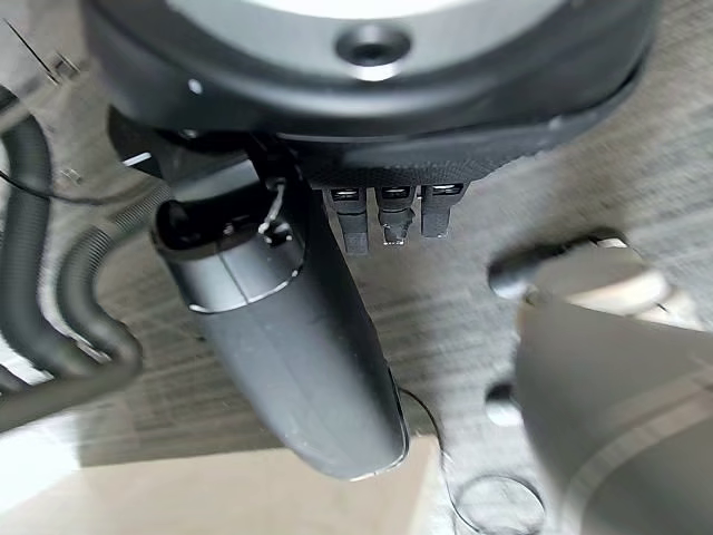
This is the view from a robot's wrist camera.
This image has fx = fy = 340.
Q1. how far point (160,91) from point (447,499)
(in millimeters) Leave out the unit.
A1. 825

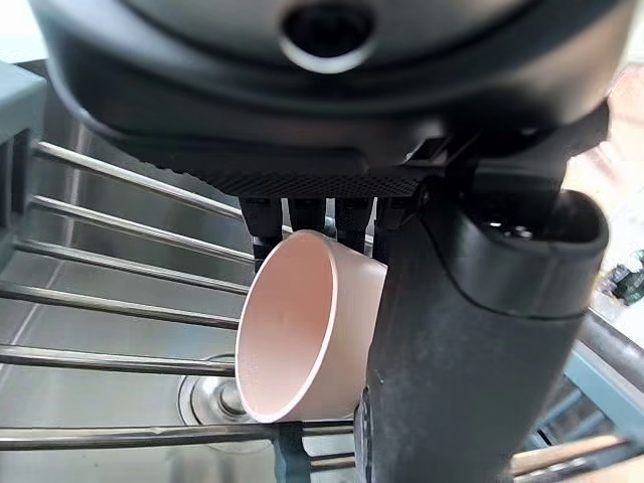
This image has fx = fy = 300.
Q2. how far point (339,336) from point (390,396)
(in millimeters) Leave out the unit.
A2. 30

